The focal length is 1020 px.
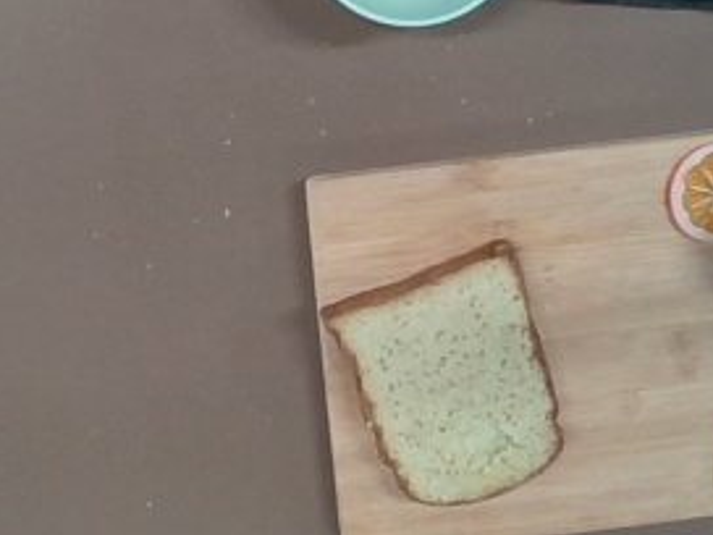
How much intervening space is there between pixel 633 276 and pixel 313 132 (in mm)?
204

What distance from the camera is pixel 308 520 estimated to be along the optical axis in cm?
64.4

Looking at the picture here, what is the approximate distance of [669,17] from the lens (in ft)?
1.931

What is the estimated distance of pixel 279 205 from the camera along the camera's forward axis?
0.589 metres

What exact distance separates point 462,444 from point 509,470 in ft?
0.122

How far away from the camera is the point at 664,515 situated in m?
0.657

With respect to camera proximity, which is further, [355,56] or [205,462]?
[205,462]

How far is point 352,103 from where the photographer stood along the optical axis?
1.900 feet

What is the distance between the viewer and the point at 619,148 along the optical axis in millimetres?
591

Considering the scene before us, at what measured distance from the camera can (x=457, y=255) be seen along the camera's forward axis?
1.961 feet

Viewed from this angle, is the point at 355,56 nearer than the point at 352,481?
Yes

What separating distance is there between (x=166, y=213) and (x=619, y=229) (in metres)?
0.261

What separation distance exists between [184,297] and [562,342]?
0.735ft

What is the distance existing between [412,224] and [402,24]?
0.121 m

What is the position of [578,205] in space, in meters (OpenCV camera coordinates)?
(0.125, -0.036, 0.597)

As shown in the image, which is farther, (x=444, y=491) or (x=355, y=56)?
(x=444, y=491)

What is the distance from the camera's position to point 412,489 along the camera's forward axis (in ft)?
2.069

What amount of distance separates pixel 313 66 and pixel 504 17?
111 mm

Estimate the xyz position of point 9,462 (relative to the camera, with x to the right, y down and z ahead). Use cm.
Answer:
(-21.3, 12.0, 60.9)

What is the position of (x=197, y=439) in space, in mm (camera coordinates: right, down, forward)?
(-98, 105, 621)

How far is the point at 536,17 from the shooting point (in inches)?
22.80
